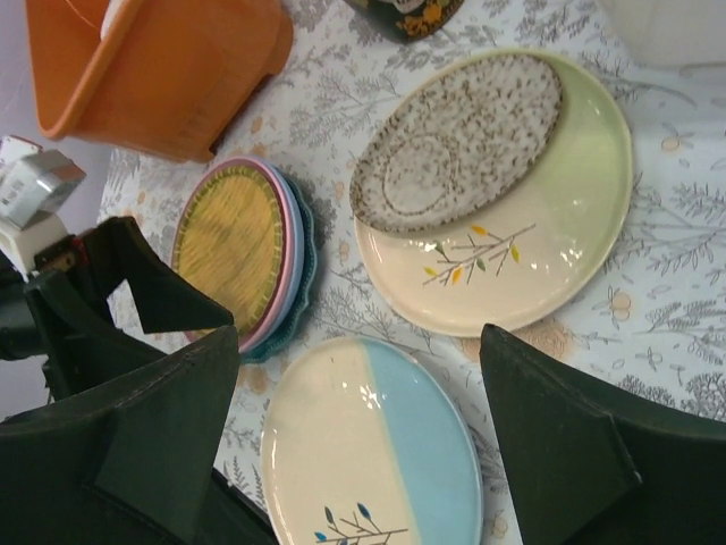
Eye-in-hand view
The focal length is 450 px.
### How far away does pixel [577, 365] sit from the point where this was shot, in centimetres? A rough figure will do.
28

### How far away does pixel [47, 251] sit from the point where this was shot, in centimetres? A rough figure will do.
28

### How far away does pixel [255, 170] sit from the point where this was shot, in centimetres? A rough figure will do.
42

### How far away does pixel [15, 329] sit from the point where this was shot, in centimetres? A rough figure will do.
28

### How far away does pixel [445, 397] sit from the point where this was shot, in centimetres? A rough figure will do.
30

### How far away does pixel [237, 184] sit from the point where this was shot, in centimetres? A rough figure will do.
45

